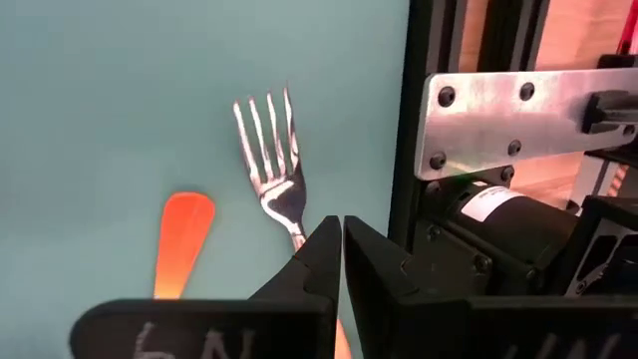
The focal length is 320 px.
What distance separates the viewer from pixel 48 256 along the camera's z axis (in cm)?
12.6

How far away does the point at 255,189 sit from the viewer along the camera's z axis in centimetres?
14.8

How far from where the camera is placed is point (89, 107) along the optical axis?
0.11m

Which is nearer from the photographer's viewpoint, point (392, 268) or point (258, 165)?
point (392, 268)

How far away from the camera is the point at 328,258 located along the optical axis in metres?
0.07

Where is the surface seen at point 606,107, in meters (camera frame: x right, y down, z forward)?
(0.173, -0.041, 0.192)

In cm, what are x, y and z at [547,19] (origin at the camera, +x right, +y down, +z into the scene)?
(12.4, -8.5, 17.2)

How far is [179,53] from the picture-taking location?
118 millimetres

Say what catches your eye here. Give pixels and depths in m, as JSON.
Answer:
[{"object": "black frame rail", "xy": [433, 60], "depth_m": 0.146}, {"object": "fork", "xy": [286, 196], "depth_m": 0.155}]

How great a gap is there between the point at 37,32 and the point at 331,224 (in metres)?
0.11

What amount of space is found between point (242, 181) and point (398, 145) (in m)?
0.08

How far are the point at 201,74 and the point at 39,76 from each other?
51 mm

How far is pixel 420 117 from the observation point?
15.4 cm

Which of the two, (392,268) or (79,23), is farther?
(79,23)

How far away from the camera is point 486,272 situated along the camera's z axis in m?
0.14

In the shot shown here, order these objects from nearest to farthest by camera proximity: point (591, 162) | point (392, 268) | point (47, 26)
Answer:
point (392, 268)
point (47, 26)
point (591, 162)

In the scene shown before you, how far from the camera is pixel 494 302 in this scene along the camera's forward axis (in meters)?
0.04

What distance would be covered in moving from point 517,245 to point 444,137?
59 mm
